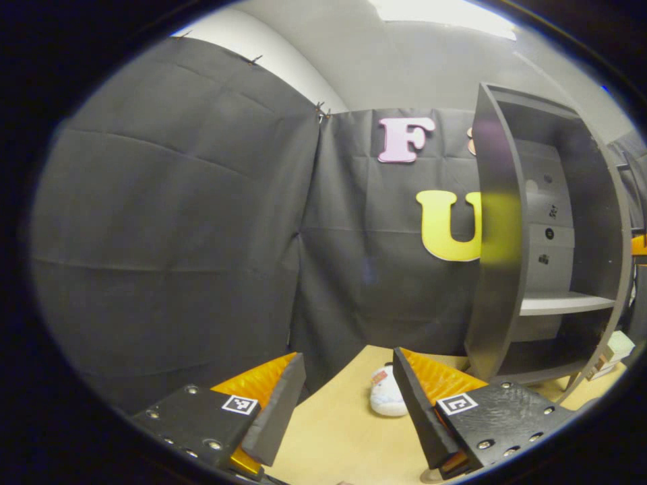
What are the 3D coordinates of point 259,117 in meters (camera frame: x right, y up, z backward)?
(-0.344, 0.710, -0.883)

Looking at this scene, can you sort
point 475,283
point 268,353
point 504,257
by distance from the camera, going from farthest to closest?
point 268,353, point 475,283, point 504,257

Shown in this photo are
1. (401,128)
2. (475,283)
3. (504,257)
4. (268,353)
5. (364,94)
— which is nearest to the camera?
(504,257)

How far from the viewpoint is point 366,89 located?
2.198 metres

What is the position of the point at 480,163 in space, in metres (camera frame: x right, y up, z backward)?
(0.560, 0.337, -0.583)

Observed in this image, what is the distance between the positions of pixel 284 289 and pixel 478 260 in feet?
2.969

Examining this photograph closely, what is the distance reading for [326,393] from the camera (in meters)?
0.512

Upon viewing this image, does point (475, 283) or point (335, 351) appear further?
point (335, 351)

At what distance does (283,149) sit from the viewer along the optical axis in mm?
1044

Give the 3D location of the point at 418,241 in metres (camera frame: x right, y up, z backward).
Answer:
(0.417, 0.006, -0.879)

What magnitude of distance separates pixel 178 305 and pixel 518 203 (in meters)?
1.011

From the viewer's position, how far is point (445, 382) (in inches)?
3.20

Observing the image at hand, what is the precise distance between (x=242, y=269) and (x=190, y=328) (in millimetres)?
350

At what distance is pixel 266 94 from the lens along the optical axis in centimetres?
89.3

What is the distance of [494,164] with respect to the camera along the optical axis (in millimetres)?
430

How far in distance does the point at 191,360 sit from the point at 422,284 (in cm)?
101.5

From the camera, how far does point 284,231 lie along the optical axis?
41.01 inches

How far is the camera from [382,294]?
36.16 inches

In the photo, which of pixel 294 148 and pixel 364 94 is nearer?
pixel 294 148

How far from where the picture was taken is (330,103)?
2.184 m

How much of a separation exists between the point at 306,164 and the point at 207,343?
113.3 centimetres

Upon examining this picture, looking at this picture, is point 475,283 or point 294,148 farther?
point 294,148

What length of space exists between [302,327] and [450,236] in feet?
2.925
